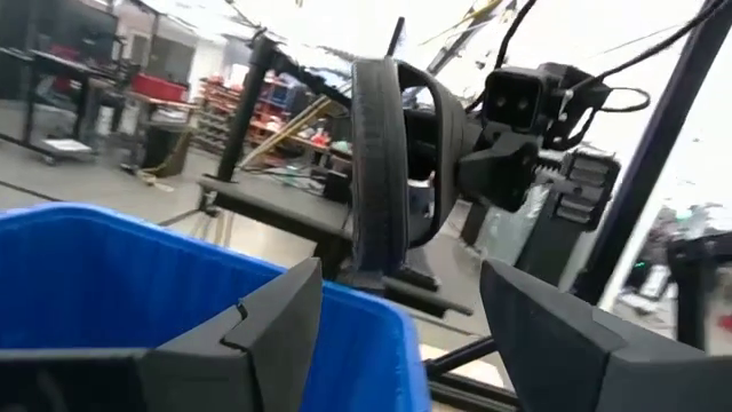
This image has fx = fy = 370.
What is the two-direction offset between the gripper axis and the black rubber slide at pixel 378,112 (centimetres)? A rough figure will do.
Left 1 centimetre, up 4 centimetres.
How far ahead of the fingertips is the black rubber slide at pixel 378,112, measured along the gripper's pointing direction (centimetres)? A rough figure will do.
Roughly 8 centimetres.
